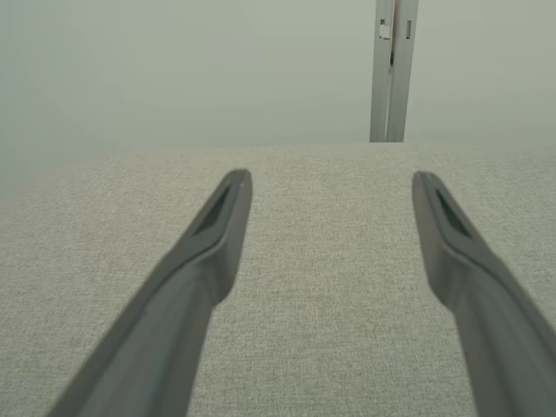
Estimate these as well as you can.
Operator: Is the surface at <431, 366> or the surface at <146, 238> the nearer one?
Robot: surface at <431, 366>
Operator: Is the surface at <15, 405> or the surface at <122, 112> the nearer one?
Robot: surface at <15, 405>
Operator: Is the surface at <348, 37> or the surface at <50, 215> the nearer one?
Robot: surface at <50, 215>
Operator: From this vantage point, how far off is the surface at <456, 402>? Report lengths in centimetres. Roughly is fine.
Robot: 23
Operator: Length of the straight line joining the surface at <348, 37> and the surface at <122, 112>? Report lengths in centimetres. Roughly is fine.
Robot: 50
